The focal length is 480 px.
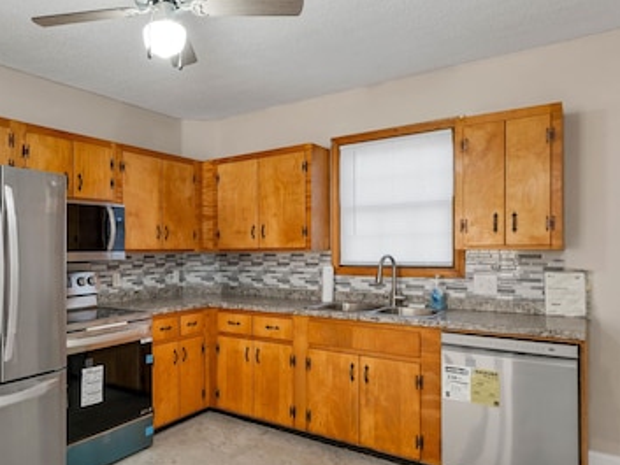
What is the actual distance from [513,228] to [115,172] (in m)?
2.69

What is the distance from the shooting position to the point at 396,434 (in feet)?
10.4

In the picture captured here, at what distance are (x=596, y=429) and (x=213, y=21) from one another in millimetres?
3305

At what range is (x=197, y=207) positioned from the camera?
4282mm

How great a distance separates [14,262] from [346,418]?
2.33m

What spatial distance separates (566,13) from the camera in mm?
3020

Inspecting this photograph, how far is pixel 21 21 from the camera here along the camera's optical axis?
247 cm

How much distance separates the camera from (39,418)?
7.54ft

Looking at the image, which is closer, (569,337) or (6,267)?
(6,267)

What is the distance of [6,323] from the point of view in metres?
2.14

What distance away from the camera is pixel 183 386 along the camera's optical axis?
11.8ft

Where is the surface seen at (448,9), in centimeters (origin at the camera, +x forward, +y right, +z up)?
(283, 70, 119)

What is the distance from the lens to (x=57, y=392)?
7.90 feet

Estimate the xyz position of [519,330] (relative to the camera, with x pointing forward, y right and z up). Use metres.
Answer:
(2.87, 1.07, -0.53)

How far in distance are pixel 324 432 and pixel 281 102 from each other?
2732mm

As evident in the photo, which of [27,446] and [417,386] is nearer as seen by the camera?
[27,446]

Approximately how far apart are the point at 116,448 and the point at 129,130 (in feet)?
8.57

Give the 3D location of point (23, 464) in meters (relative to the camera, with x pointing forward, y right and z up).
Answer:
(2.19, -1.46, -1.19)

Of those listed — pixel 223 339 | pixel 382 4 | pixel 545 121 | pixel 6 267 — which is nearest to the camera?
pixel 6 267

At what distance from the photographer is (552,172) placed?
3.19 metres

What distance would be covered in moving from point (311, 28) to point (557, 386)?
91.9 inches

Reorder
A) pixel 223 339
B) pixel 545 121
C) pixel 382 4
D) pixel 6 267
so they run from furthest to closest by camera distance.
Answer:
1. pixel 223 339
2. pixel 545 121
3. pixel 382 4
4. pixel 6 267
